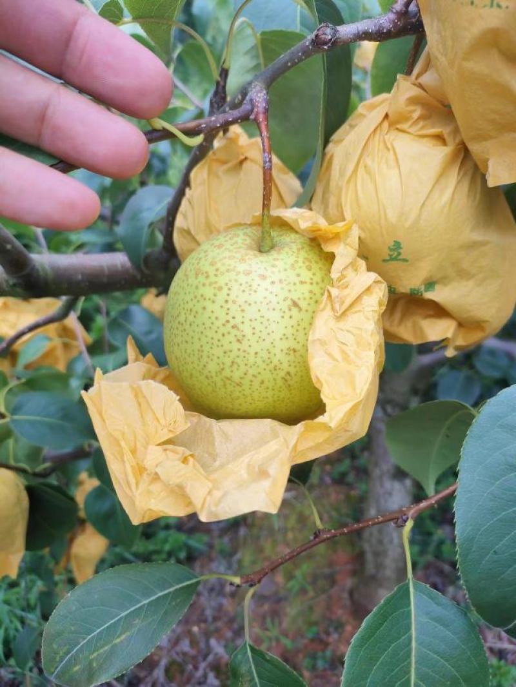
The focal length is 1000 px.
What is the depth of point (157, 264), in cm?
57.2
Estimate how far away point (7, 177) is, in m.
0.417
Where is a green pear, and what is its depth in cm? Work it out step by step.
Position in the image: (248, 324)
Endpoints: (237, 416), (258, 227)
Size in the image = sqrt((258 - 237)^2 + (416 - 227)^2) = 190 px
Actual size: about 7.9 cm
Depth = focal length * actual size / size in the image = 1000 * 7.9 / 190 = 41.6 cm
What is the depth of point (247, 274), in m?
0.408
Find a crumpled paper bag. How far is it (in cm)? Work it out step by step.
Position in the image: (245, 448)
Endpoints: (121, 497), (385, 299)
Size in the image = sqrt((385 - 121)^2 + (497 - 299)^2) = 330 px
Actual size: about 13.4 cm
Depth = focal length * actual size / size in the image = 1000 * 13.4 / 330 = 40.6 cm
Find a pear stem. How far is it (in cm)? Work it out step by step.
Position in the image: (266, 159)
Endpoints: (259, 84), (267, 251)
Size in the image = sqrt((267 - 259)^2 + (251 - 84)^2) = 167 px
Actual size: about 6.8 cm
Depth = focal length * actual size / size in the image = 1000 * 6.8 / 167 = 40.7 cm
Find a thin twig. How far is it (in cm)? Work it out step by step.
Position in the image: (289, 60)
Endpoints: (60, 170), (415, 8)
Size in the image = sqrt((415 - 60)^2 + (170 - 8)^2) = 390 px
Actual size: about 16.1 cm
Depth = focal length * actual size / size in the image = 1000 * 16.1 / 390 = 41.3 cm
